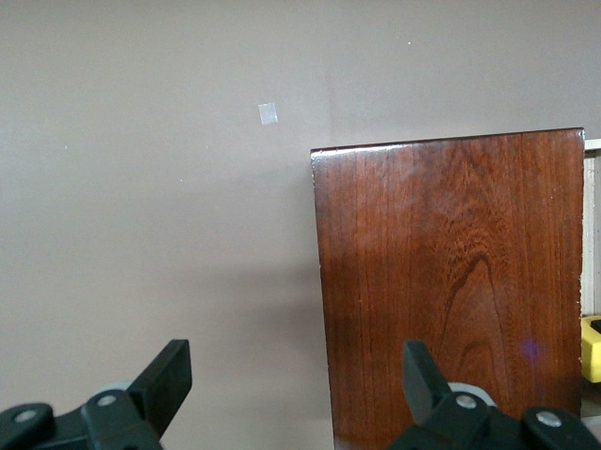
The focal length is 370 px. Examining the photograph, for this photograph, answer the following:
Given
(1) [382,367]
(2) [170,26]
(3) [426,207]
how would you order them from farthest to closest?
(2) [170,26], (1) [382,367], (3) [426,207]

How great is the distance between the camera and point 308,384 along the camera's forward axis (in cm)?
59.0

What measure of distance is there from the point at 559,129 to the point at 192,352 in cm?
56.7

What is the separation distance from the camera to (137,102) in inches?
21.21

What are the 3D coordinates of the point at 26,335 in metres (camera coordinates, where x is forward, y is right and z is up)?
(0.587, -0.450, -0.173)

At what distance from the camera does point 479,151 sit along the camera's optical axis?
34.0 centimetres

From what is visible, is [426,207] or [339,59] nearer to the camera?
[426,207]

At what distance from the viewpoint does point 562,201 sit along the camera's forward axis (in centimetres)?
34.3

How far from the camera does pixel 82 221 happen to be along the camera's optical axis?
1.847 ft

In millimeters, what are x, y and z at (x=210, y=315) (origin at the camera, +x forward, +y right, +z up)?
(577, -147, -137)

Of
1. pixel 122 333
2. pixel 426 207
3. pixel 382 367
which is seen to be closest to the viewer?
pixel 426 207

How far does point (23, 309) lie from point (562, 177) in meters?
0.76

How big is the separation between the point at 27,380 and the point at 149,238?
32.1cm

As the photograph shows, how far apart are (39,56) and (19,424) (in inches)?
24.32

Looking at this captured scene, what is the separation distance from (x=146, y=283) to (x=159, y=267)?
1.35 inches

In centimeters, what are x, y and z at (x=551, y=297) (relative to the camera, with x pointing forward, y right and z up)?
(35.6, 24.5, -6.8)

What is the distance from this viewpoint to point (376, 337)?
368mm

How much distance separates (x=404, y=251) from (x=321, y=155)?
0.405 ft

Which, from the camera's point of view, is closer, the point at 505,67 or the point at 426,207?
the point at 426,207

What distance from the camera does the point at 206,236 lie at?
0.56m

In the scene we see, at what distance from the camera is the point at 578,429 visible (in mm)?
92

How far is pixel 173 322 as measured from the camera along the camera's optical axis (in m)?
0.58
